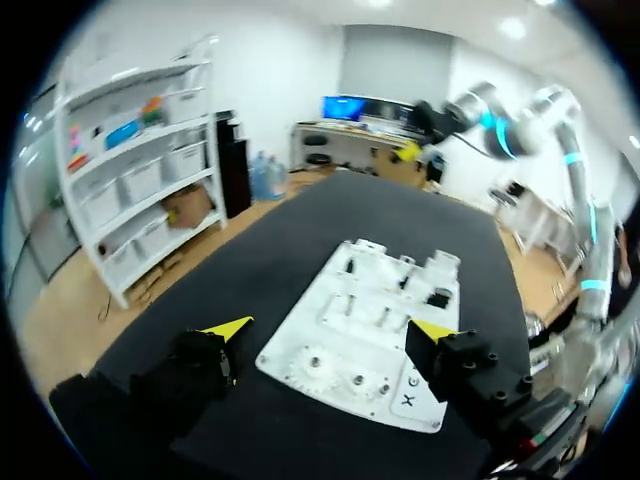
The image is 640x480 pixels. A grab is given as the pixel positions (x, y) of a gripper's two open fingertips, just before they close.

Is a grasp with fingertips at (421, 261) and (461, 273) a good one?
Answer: Yes

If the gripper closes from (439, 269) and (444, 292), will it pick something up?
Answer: No

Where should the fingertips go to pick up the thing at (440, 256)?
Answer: [[424, 262], [459, 276]]

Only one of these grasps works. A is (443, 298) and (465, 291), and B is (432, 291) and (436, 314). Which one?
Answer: B

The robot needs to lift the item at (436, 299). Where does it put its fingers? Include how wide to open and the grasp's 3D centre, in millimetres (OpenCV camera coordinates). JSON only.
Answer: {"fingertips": [[418, 298], [453, 307]], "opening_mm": 67, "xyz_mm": [175, 96, 304]}

